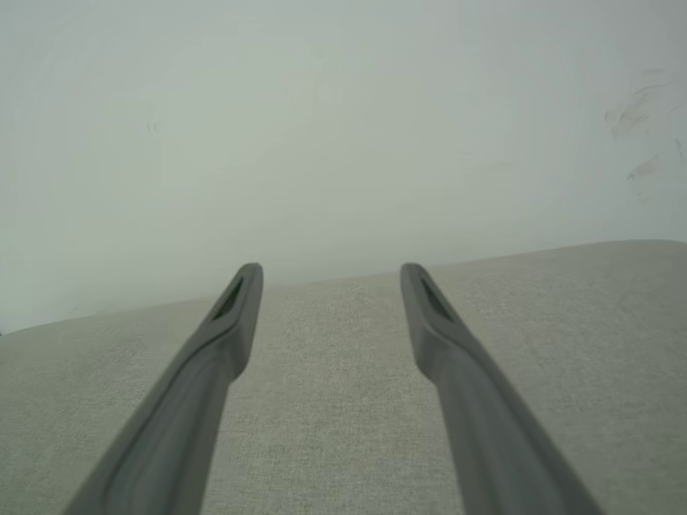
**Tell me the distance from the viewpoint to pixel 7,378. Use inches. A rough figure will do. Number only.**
16

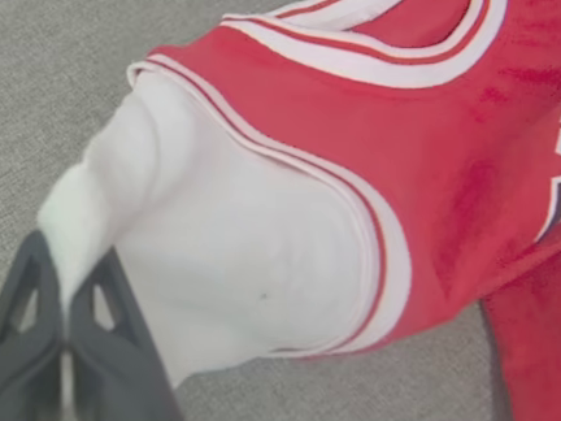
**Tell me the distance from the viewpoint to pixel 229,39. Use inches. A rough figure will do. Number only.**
11

